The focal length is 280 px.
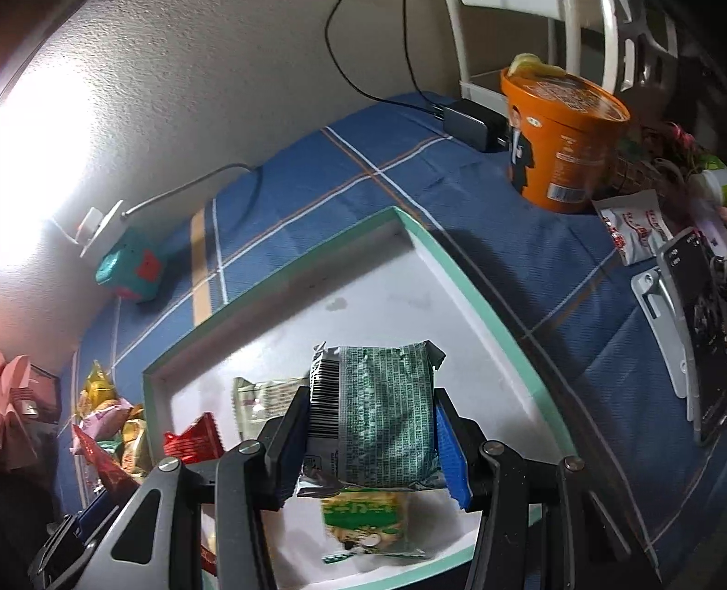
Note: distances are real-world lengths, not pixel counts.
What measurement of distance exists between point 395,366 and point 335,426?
0.110 feet

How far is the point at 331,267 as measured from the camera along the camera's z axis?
0.745ft

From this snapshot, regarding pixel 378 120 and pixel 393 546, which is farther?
pixel 378 120

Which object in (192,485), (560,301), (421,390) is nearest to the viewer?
(192,485)

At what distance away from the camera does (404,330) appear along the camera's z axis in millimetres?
193

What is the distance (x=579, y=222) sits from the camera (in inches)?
7.71

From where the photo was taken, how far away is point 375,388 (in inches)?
4.16

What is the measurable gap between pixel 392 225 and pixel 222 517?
0.213 metres

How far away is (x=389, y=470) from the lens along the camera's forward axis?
0.090 meters

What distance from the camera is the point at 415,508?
13.4 cm

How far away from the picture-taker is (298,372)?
0.652ft

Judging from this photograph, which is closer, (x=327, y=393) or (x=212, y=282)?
(x=327, y=393)

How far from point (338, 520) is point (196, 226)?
390 mm

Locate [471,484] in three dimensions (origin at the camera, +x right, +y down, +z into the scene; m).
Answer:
(0.030, 0.051, 0.061)

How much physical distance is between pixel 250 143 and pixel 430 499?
0.447 meters

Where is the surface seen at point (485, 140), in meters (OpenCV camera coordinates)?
(0.128, -0.167, 0.251)

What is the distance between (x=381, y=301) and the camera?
0.682ft

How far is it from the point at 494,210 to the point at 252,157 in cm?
33.2

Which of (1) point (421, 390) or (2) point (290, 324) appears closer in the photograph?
(1) point (421, 390)

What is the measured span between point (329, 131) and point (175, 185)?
0.776 feet

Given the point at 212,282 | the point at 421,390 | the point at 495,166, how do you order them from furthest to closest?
the point at 212,282 > the point at 495,166 > the point at 421,390

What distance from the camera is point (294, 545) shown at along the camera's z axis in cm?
13.6

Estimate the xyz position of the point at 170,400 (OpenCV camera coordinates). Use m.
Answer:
(-0.194, 0.100, 0.221)
